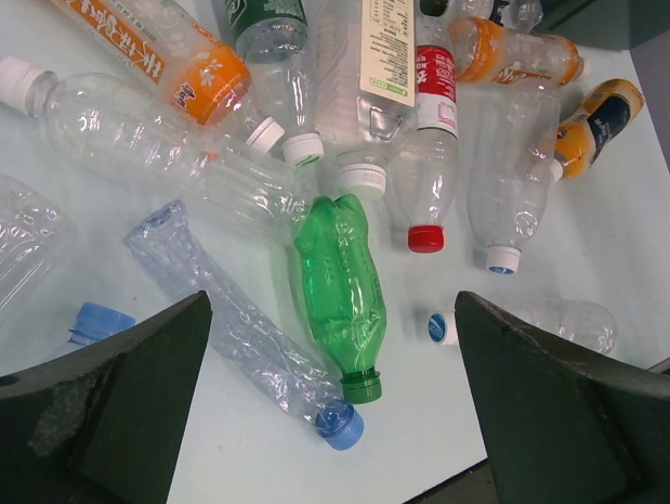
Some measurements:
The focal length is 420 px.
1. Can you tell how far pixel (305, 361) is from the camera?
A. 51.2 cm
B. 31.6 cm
B
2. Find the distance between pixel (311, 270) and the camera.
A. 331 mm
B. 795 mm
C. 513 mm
A
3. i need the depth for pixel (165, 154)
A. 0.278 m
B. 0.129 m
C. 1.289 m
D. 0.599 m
A
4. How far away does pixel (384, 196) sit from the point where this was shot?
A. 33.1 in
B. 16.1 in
B
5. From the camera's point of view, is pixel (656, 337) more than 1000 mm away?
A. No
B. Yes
A
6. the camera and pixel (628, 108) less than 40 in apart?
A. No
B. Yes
B
